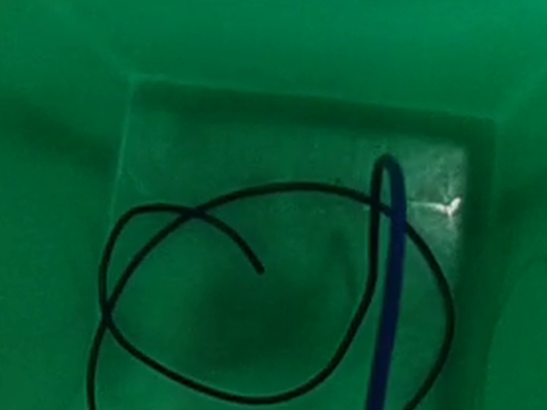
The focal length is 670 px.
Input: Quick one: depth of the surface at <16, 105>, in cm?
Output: ~12.3 centimeters
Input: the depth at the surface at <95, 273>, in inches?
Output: ~6.8 inches
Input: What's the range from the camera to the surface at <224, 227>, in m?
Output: ~0.172 meters
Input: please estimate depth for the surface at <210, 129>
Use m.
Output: ~0.175 meters
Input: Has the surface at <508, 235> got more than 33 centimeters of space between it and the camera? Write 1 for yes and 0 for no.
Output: 0
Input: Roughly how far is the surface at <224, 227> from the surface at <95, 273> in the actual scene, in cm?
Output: ~3.6 centimeters
